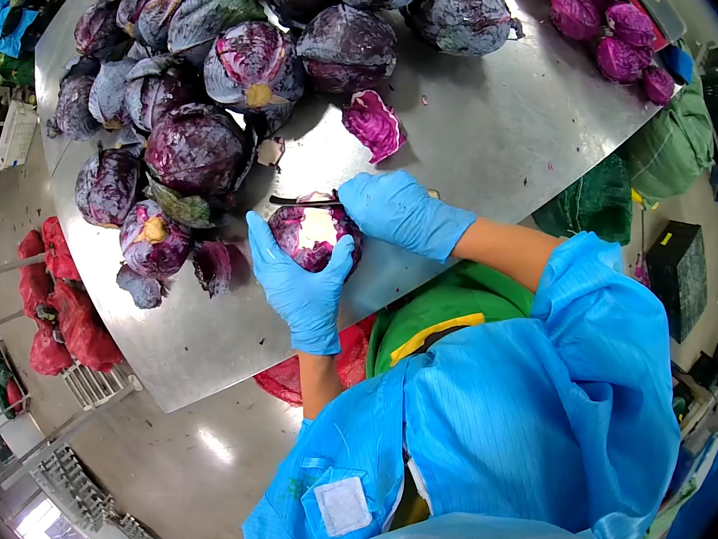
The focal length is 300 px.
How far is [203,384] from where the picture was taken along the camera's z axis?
54.7 cm

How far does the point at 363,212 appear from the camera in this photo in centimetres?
31.3

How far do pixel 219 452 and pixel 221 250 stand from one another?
2.008 meters

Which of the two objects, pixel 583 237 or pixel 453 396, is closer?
pixel 453 396

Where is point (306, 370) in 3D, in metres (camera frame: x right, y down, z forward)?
(-0.061, 0.122, 0.343)

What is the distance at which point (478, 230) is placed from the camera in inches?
11.39

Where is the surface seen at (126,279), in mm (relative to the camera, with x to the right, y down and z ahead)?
(-474, 25, 480)

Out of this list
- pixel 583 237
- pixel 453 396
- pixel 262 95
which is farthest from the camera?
pixel 262 95

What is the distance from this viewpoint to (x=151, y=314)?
1.695 ft

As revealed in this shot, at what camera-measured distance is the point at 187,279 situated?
492mm

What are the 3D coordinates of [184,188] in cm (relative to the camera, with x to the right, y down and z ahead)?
(-23.6, -11.0, 34.8)

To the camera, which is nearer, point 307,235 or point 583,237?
point 583,237

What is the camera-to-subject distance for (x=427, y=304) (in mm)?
464

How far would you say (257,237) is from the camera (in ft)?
1.082

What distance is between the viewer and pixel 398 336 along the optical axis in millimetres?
438

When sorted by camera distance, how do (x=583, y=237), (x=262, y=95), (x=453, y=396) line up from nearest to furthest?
(x=453, y=396) → (x=583, y=237) → (x=262, y=95)

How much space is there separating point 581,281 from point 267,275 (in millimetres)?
324

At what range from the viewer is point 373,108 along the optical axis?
1.249ft

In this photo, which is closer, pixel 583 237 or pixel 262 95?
pixel 583 237

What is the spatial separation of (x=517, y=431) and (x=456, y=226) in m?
0.201

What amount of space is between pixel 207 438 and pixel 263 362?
70.66 inches

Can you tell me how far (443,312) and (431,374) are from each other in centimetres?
19.9

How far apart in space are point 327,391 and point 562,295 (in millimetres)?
277
